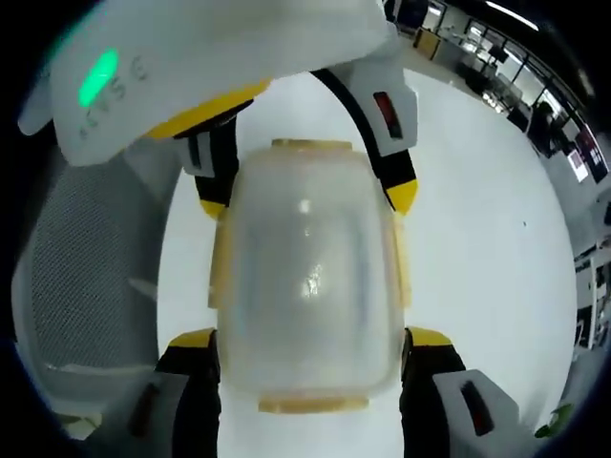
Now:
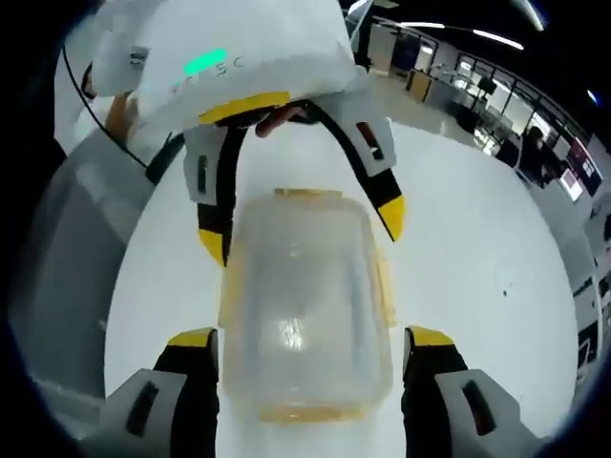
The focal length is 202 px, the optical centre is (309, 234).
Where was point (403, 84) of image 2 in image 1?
[410, 41]
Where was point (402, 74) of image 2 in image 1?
[409, 32]
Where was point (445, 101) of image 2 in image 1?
[453, 62]
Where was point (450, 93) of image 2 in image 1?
[458, 55]
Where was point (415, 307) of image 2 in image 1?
[468, 212]
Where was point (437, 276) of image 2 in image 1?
[478, 193]
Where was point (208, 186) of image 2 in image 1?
moved
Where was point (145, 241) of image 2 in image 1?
hidden
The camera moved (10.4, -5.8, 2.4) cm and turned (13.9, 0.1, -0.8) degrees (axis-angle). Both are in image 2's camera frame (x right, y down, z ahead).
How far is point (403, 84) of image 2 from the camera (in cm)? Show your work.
Match in image 1: (410, 41)
Lens distortion: too large to triangulate
Estimated depth ≈ 377.5 cm
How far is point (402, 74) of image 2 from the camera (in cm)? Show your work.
Match in image 1: (409, 32)
Lens distortion: too large to triangulate
Estimated depth ≈ 348.0 cm
